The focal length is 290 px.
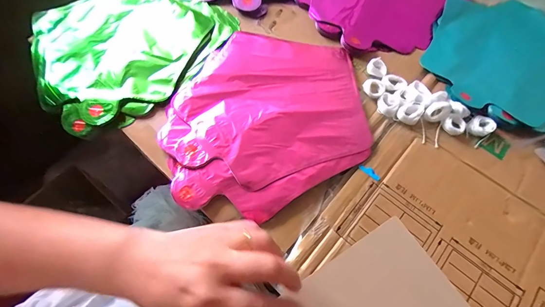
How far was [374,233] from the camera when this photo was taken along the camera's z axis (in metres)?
0.29

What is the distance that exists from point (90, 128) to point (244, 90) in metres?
0.19

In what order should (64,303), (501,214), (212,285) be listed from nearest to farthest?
(212,285) → (501,214) → (64,303)

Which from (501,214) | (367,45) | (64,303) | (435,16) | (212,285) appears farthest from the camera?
(435,16)

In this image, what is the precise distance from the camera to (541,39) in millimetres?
437

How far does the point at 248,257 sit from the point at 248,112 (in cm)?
19.0

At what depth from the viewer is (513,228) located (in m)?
0.30

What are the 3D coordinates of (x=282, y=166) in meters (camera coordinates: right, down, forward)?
(0.011, 0.015, 0.323)

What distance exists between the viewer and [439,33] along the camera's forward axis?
17.35 inches

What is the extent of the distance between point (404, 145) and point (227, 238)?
24.4 centimetres

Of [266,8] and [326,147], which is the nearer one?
[326,147]

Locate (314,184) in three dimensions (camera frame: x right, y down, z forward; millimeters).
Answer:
(46, 34, 319)

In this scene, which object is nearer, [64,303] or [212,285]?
[212,285]

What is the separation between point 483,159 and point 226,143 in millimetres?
304

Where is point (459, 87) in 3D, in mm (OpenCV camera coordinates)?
(248, -87, 379)

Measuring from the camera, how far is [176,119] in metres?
0.35

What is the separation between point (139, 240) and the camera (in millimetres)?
227

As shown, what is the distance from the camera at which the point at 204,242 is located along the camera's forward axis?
0.724ft

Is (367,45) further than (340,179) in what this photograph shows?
Yes

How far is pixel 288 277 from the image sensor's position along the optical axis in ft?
0.71

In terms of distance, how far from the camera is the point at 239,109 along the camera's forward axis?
354 millimetres

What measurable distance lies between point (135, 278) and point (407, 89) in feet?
1.22

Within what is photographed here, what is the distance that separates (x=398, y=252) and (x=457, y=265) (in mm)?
62
